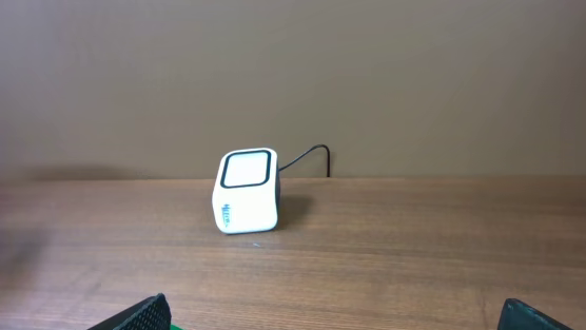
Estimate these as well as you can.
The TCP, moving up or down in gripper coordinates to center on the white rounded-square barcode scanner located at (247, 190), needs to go 131 mm down.
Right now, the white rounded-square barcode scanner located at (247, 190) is 407 mm from the gripper tips.
